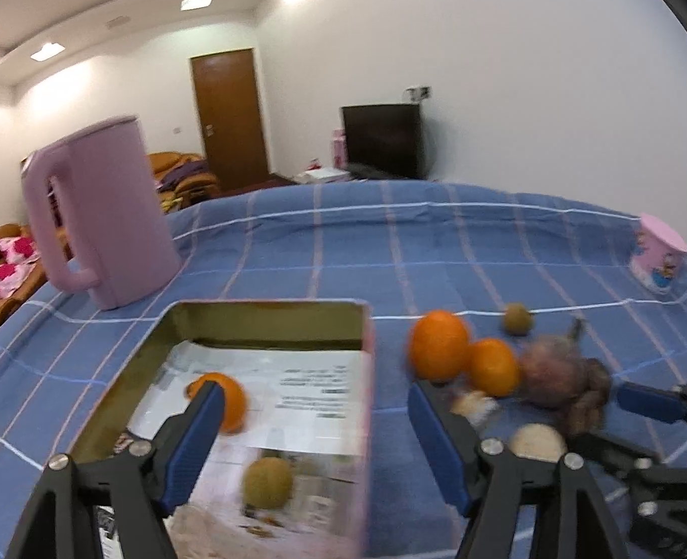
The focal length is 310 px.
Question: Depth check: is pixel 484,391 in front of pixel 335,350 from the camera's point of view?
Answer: yep

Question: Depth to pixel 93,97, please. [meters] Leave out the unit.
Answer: 2.420

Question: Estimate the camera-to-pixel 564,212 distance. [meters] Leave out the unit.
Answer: 0.357

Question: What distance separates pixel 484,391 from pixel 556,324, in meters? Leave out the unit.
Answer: 0.127

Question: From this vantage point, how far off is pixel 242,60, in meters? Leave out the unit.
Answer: 3.287

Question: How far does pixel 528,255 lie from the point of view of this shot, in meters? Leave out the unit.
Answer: 0.341

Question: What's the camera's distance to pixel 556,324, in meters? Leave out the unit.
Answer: 0.233

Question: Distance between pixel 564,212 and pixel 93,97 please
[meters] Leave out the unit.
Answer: 4.624

